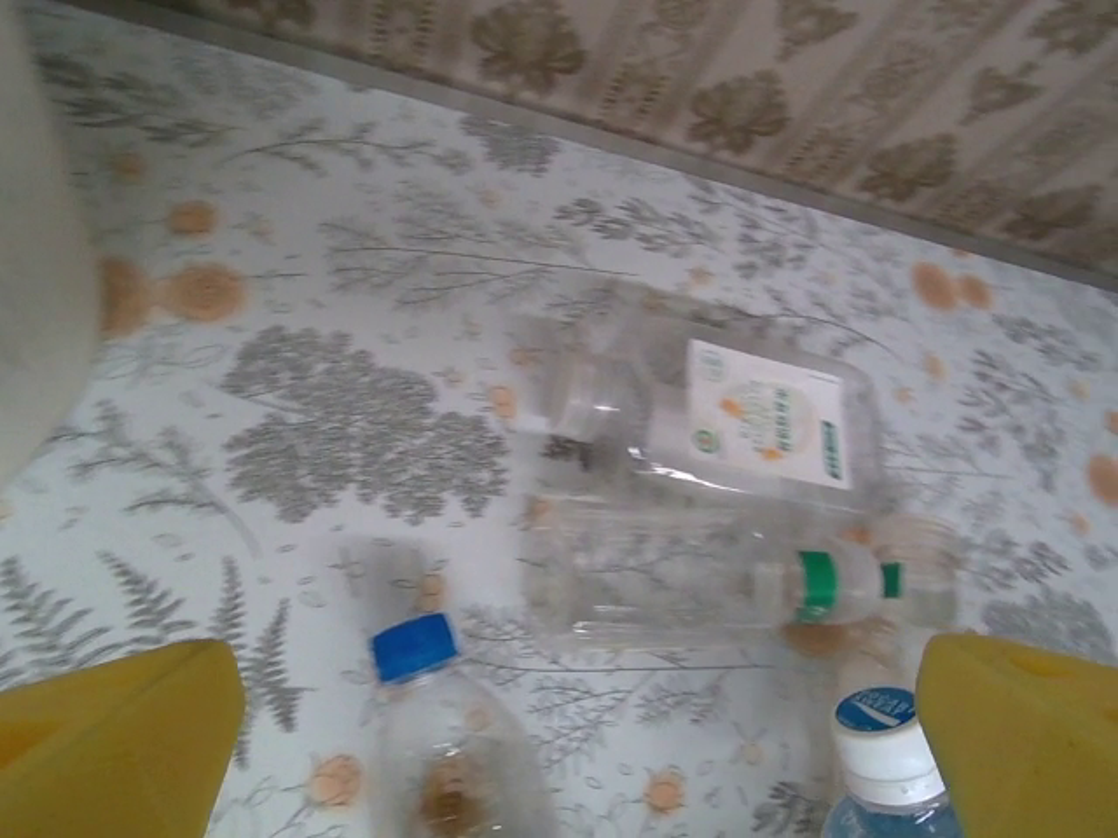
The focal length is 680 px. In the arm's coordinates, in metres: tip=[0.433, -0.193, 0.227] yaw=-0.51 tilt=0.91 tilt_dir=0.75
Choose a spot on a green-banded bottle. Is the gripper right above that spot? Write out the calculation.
Green-banded bottle: pixel (734, 589)
Where the gripper would land: (390, 697)
Offset right in the image ≈ 0.161 m
Offset up in the image ≈ 0.049 m
Image right, in the arm's axes = (cos(yaw), sin(yaw)) = (cos(-0.51), sin(-0.51)) = (0.873, -0.488)
Image up, in the arm's axes = (-sin(yaw), cos(yaw)) = (0.488, 0.873)
Move = offset right × image right + offset up × image up = 0.161 × (0.873, -0.488) + 0.049 × (0.488, 0.873) = (0.164, -0.036) m
Goal = tip + move = (0.433, -0.193) + (0.164, -0.036) = (0.597, -0.229) m
Distance to move = √(0.164² + (-0.036)²) = 0.168 m
Lined up (within 0.02 m)? 0.168 ≥ 0.02, so no
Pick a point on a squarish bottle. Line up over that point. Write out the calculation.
Squarish bottle: pixel (743, 411)
Where the gripper would land: (390, 697)
Offset right in the image ≈ 0.145 m
Offset up in the image ≈ 0.122 m
Image right, in the arm's axes = (cos(yaw), sin(yaw)) = (cos(-0.51), sin(-0.51)) = (0.873, -0.488)
Image up, in the arm's axes = (-sin(yaw), cos(yaw)) = (0.488, 0.873)
Move = offset right × image right + offset up × image up = 0.145 × (0.873, -0.488) + 0.122 × (0.488, 0.873) = (0.186, 0.036) m
Goal = tip + move = (0.433, -0.193) + (0.186, 0.036) = (0.619, -0.157) m
Distance to move = √(0.186² + 0.036²) = 0.189 m
Already lined up (within 0.02 m)? 0.189 ≥ 0.02, so no
